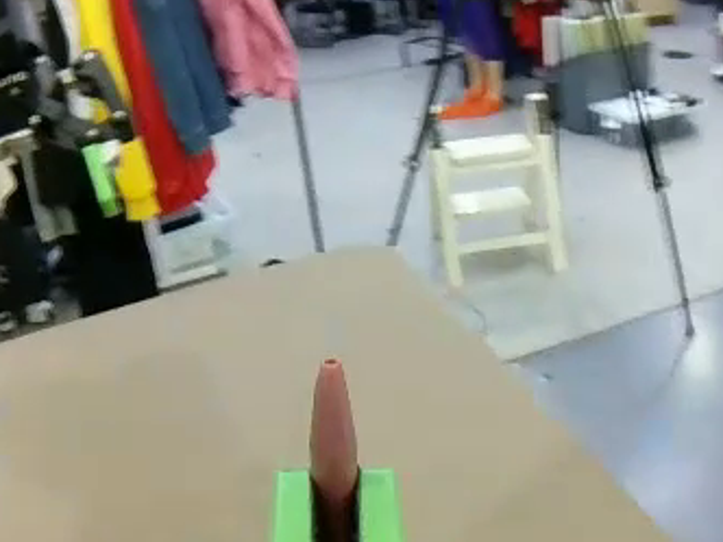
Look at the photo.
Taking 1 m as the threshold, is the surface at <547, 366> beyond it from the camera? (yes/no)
Yes
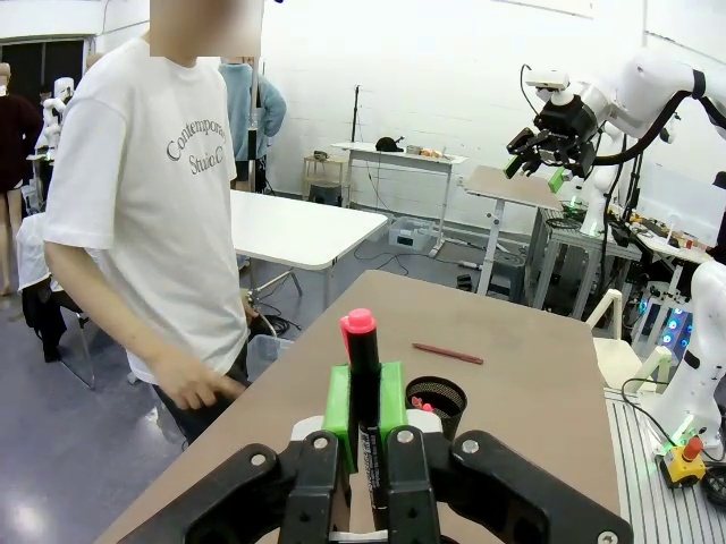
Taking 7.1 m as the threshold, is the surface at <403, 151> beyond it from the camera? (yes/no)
No
